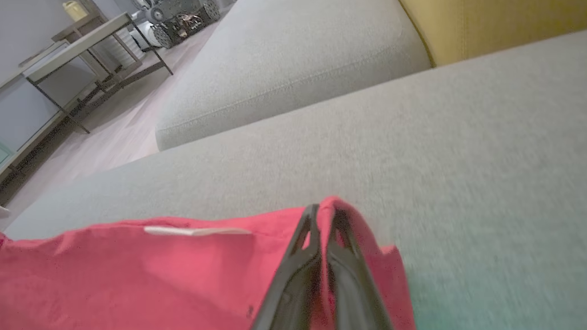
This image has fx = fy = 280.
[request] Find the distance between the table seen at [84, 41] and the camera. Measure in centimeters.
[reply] 187.6 cm.
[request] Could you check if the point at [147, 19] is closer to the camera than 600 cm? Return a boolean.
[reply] true
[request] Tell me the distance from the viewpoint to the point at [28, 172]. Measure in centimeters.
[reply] 207.5 cm or so.
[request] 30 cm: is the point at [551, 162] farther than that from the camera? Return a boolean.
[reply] false
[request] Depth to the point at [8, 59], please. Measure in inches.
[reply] Somewhere near 91.7 in.
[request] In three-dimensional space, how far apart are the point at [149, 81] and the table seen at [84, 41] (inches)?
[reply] My estimate is 21.1 in.
